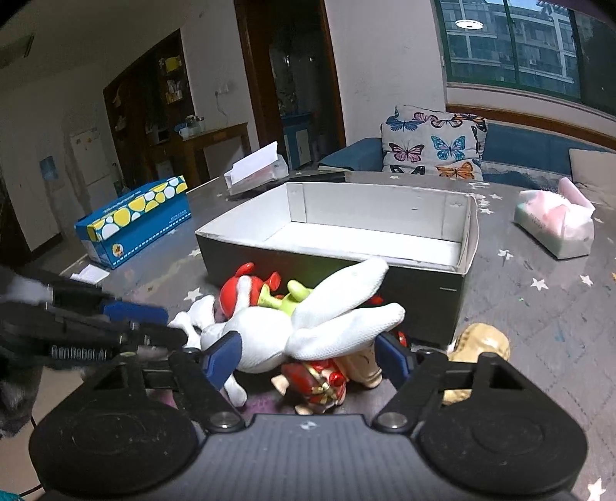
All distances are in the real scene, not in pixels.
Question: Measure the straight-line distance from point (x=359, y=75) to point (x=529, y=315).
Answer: 6.7 ft.

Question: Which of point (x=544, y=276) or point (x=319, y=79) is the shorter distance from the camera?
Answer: Point (x=544, y=276).

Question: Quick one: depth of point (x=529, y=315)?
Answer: 0.7 ft.

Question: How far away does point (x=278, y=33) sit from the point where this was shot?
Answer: 7.9 ft.

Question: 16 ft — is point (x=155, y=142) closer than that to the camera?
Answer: Yep.

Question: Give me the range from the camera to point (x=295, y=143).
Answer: 9.9 ft.

